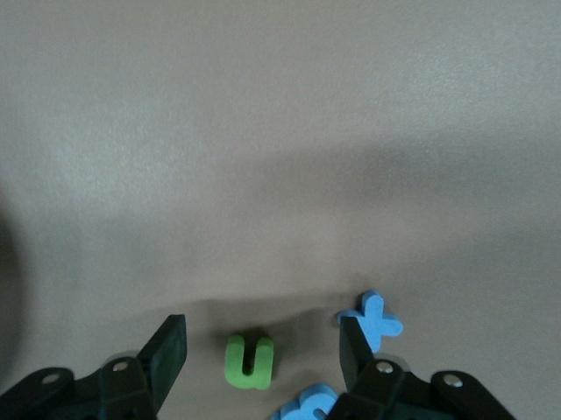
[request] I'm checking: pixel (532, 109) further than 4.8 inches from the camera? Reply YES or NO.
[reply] YES
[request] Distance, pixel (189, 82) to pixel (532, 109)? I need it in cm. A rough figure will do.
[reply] 16 centimetres
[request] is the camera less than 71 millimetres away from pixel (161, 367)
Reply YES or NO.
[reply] NO
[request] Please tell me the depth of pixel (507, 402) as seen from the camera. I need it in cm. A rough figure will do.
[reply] 18 centimetres
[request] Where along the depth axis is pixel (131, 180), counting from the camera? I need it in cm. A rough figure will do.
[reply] 16 centimetres
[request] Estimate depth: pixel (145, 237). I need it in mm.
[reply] 163 millimetres
